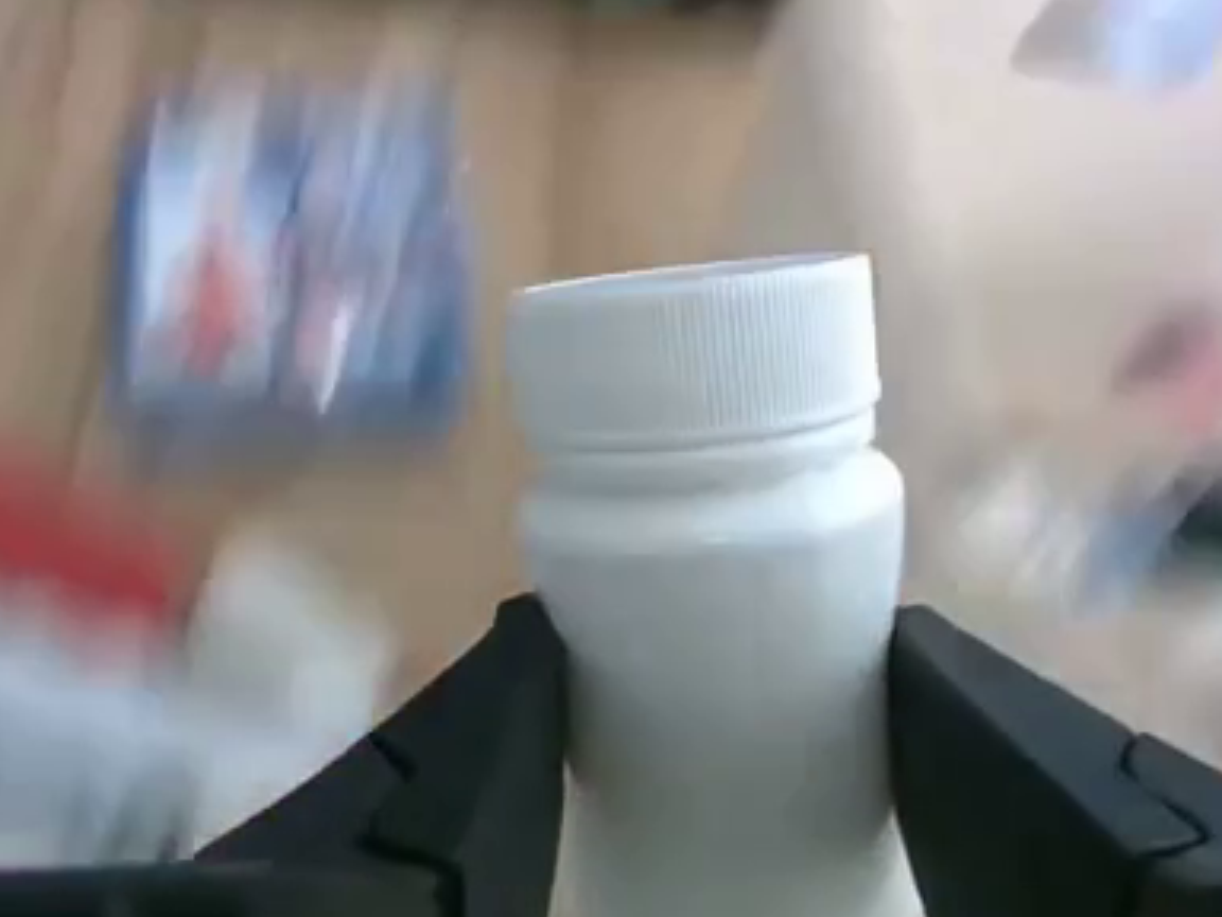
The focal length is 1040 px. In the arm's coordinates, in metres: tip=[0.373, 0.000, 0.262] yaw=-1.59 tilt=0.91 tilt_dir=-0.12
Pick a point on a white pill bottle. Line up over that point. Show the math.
White pill bottle: at (704, 606)
Spot straight below the gripper: (747, 667)
Offset right in the image ≈ -0.008 m
Offset up in the image ≈ -0.002 m
Image right, in the arm's axes = (cos(yaw), sin(yaw)) = (cos(-1.59), sin(-1.59)) = (-0.019, -1.000)
Image up, in the arm's axes = (-sin(yaw), cos(yaw)) = (1.000, -0.019)
Move = offset right · image right + offset up · image up = -0.008 · (-0.019, -1.000) + (-0.002) · (1.000, -0.019) = (-0.002, 0.008) m
New position = tip + move = (0.373, 0.000) + (-0.002, 0.008) = (0.371, 0.008) m
Length of the move = √((-0.002)² + 0.008²) = 0.008 m
Lined up to begin with (within 0.02 m)? 0.008 < 0.02, so yes
